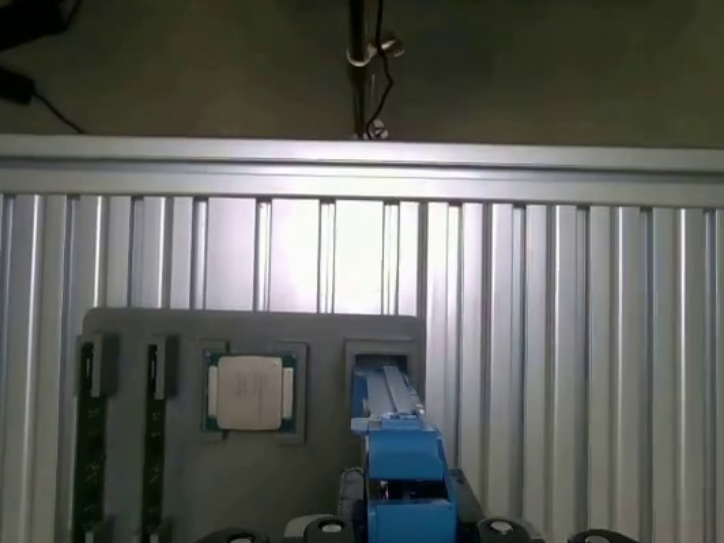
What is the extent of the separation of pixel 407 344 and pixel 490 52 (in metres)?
1.03

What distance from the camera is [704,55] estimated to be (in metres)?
1.19

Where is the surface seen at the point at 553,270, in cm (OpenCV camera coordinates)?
(11.9, -0.1, 33.3)

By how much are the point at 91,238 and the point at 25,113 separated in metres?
1.06

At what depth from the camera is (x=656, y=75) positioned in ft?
3.87

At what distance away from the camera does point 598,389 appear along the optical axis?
0.33m

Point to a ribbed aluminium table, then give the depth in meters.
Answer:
[607, 353], 0.330 meters

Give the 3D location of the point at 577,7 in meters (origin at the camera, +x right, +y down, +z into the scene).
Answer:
(0.478, -0.585, 1.184)

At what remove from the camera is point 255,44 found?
1173mm

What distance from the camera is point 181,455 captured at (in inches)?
12.36

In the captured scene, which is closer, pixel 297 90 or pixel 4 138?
pixel 4 138

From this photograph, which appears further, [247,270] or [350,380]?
[247,270]

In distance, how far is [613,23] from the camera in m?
1.19

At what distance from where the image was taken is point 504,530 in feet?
0.32

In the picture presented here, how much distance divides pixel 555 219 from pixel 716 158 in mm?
110

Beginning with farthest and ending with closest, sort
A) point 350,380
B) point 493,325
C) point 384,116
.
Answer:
point 384,116 → point 493,325 → point 350,380

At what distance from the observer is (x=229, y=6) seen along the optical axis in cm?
118.0

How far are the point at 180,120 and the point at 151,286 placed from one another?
0.94 m

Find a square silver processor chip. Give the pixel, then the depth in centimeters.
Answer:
(252, 392), 30.4 centimeters
